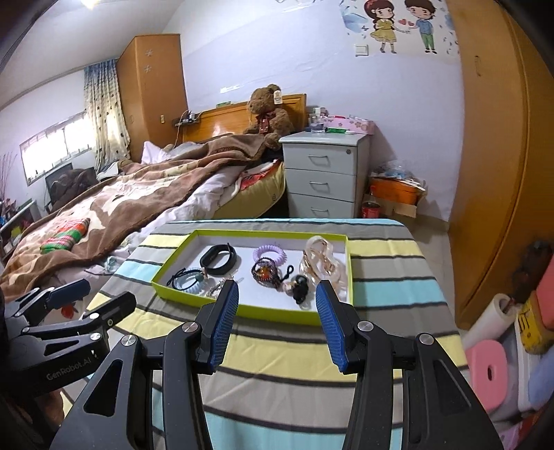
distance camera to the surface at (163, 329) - 23.8 cm
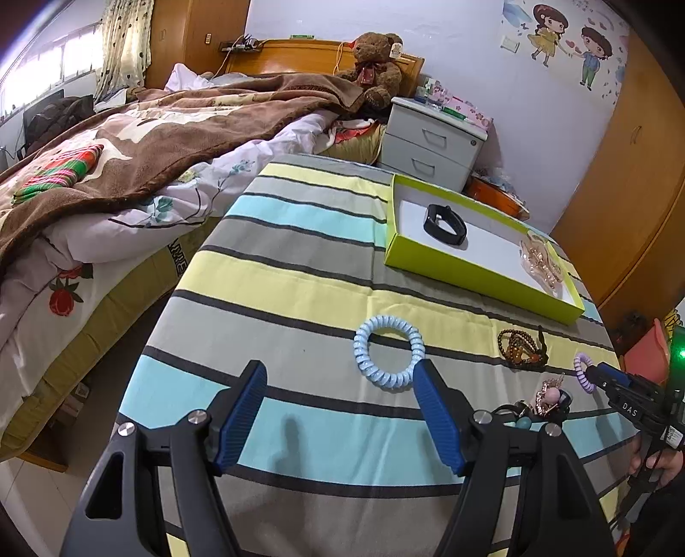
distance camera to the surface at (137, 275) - 37.5 cm
